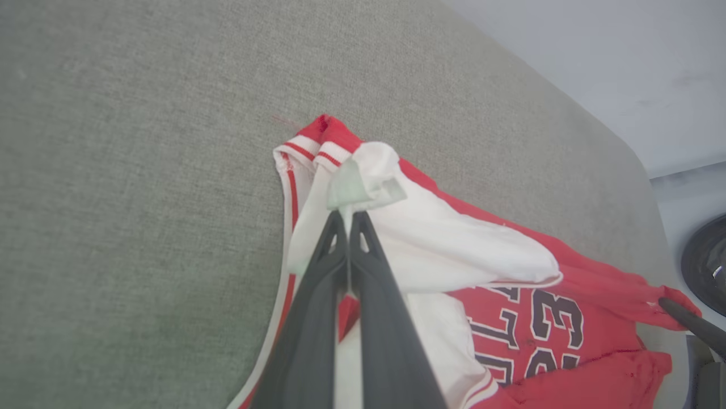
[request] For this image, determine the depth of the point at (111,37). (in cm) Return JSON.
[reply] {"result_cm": 14.0}
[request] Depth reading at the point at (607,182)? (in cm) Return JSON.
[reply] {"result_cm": 37.8}
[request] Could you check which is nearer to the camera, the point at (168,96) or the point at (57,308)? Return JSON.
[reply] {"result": "point at (57,308)"}
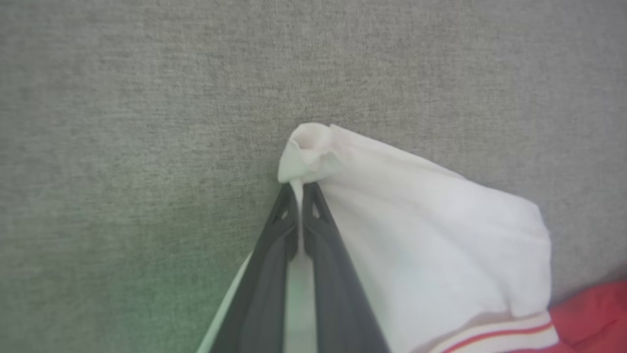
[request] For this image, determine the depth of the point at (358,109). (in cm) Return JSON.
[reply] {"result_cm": 9.0}
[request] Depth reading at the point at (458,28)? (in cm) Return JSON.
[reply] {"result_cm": 9.4}
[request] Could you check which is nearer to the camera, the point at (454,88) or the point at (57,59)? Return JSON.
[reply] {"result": "point at (57,59)"}
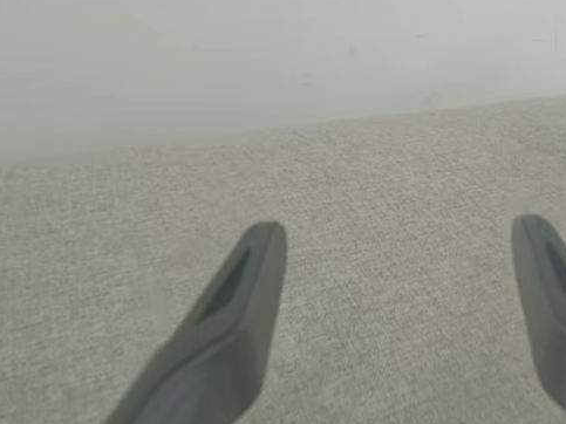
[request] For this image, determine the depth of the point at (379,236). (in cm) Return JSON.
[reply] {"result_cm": 22.8}
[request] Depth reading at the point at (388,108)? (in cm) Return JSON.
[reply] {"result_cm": 54.9}
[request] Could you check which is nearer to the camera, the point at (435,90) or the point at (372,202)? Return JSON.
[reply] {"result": "point at (372,202)"}
